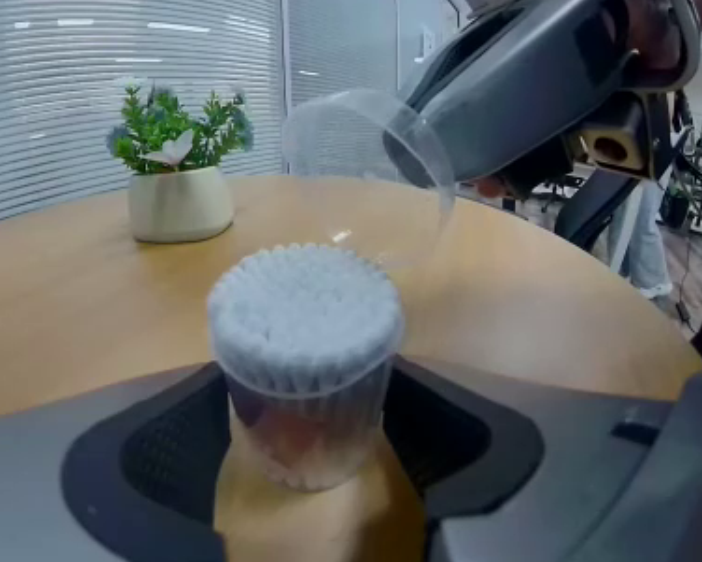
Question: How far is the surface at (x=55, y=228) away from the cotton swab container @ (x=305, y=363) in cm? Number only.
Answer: 51.4

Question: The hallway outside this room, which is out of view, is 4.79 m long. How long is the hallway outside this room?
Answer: 4.79 m

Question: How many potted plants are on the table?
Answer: One

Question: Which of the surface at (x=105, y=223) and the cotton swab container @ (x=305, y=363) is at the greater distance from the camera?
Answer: surface at (x=105, y=223)

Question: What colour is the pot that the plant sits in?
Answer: Cream or off-white

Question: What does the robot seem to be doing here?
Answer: Opening or closing a cotton swab container

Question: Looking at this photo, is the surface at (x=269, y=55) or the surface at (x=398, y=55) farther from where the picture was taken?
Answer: surface at (x=398, y=55)

